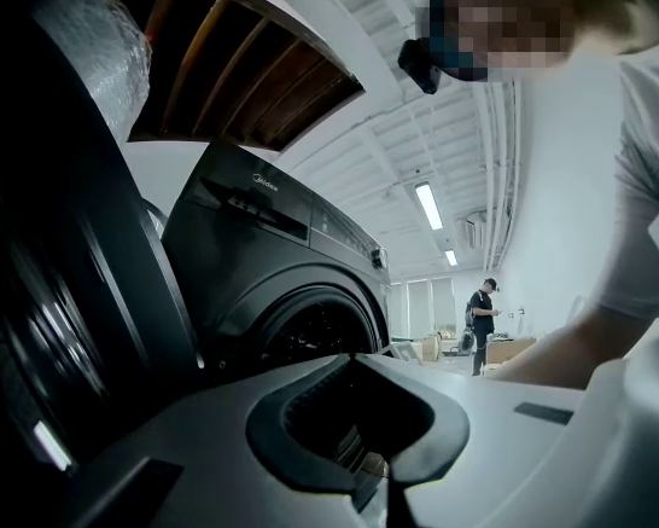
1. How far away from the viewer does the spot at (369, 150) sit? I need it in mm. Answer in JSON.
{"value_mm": 1787}
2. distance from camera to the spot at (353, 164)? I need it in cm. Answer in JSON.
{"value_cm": 227.0}
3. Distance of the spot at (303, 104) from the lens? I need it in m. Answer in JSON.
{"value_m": 1.363}
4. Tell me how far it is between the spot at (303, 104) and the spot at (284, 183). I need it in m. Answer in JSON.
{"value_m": 1.689}
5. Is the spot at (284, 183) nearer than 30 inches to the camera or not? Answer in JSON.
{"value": true}
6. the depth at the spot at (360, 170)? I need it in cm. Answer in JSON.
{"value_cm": 234.9}
